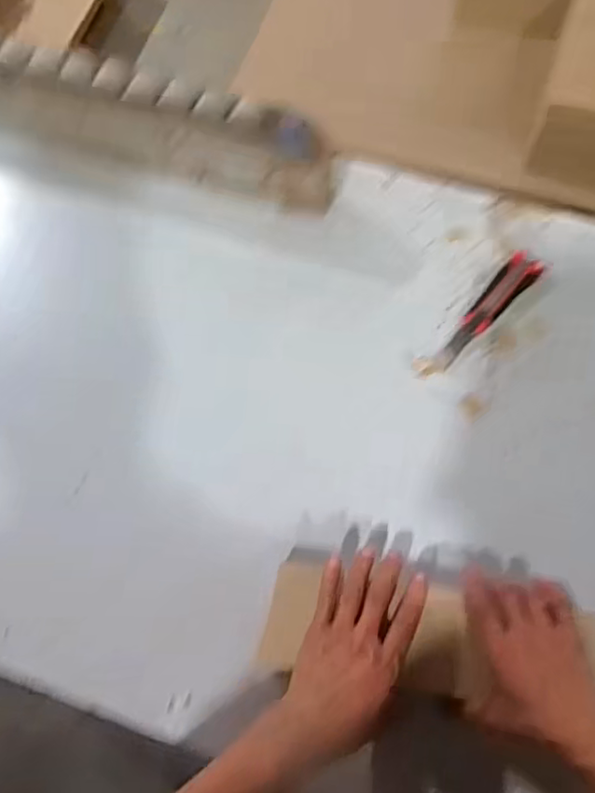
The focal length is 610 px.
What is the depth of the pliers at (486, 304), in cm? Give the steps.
Opposite edges: (534, 259), (438, 356)
Actual span parallel to the image plane ≈ 15.8 cm
Apparent span = sqrt((534 - 438)^2 + (356 - 259)^2) = 136 px
Distance = focal length * actual span / apparent span = 610 * 15.8 / 136 = 70.9 cm
